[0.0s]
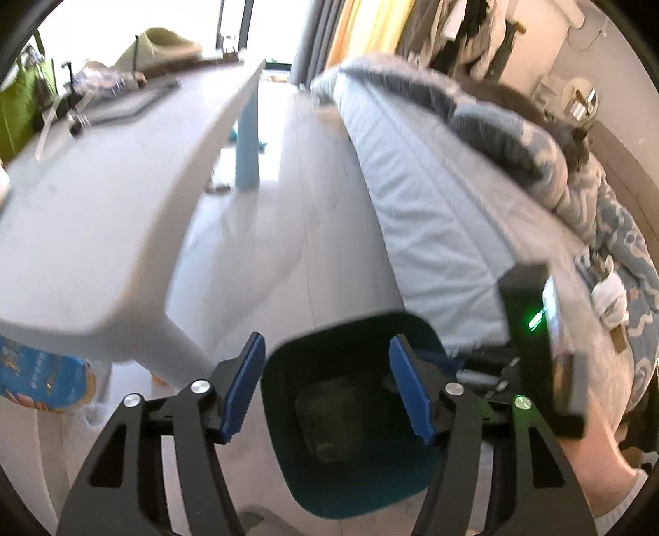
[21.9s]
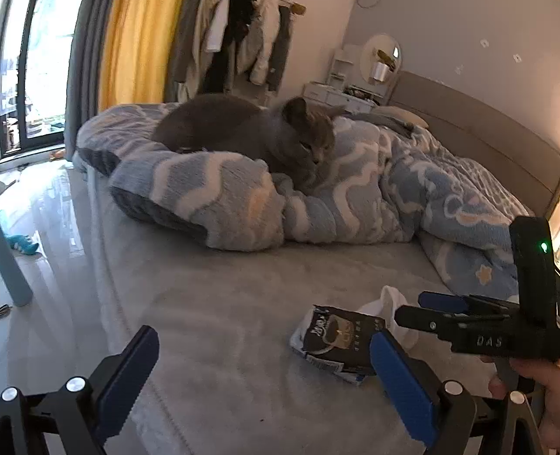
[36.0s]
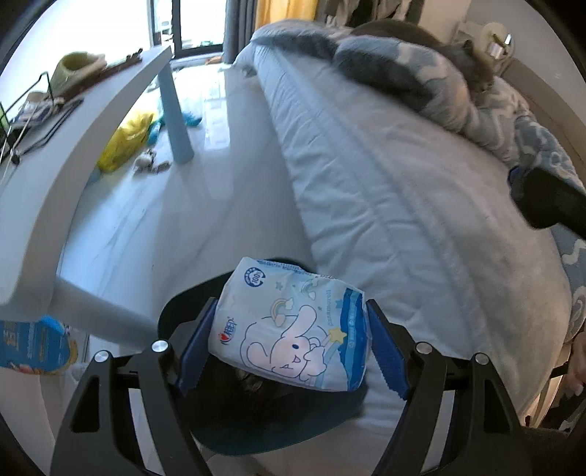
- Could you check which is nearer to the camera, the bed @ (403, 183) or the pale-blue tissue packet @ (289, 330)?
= pale-blue tissue packet
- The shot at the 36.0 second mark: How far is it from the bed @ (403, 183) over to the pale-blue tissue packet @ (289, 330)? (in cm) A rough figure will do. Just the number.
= 17
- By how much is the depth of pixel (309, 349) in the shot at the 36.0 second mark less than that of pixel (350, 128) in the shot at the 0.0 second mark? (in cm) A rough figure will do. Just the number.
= 65
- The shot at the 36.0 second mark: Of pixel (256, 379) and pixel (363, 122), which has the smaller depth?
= pixel (363, 122)
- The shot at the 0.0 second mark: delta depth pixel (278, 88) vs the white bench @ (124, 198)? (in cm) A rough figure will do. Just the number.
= 131
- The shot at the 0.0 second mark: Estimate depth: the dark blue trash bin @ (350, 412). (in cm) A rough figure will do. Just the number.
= 46
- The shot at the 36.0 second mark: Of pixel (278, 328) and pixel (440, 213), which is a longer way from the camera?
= pixel (440, 213)
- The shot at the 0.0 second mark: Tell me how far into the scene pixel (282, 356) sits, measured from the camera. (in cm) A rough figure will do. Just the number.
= 27
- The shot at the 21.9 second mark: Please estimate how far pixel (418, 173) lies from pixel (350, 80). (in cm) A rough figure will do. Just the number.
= 225
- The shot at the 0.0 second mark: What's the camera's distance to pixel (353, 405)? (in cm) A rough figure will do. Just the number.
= 47
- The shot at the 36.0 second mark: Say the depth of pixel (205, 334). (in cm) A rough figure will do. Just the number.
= 9
